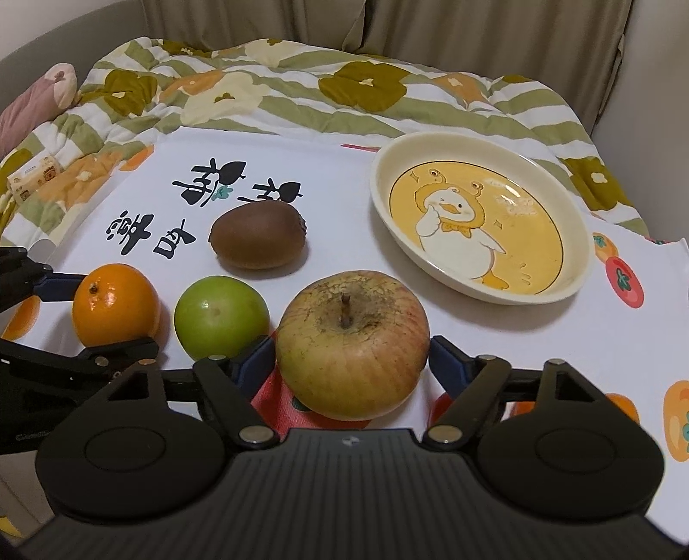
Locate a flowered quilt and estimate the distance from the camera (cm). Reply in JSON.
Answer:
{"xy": [302, 91], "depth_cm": 78.0}

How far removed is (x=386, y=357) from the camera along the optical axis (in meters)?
0.12

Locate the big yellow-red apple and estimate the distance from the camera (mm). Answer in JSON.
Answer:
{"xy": [352, 347], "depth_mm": 120}

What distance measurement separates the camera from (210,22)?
1.04 metres

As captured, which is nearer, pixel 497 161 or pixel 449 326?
pixel 449 326

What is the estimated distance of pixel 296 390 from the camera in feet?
0.39

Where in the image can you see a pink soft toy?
(35, 104)

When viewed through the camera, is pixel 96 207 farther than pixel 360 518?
Yes

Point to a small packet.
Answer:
(37, 177)

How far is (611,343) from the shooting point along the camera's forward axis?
0.19m

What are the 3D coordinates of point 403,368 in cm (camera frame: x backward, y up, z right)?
(-11.9, -4.0, 2.1)

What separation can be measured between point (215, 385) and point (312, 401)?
0.05 metres

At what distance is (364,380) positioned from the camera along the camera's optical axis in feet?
0.38

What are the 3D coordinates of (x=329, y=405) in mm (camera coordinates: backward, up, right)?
(-115, -54, -7)

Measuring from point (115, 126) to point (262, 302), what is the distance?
2.967ft

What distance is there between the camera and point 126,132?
66.9 centimetres

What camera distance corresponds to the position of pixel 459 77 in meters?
0.93

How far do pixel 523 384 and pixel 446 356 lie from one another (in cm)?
3.3

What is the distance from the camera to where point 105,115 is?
654 mm

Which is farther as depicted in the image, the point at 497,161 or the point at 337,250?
the point at 497,161

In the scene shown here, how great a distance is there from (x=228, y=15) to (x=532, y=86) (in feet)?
4.12
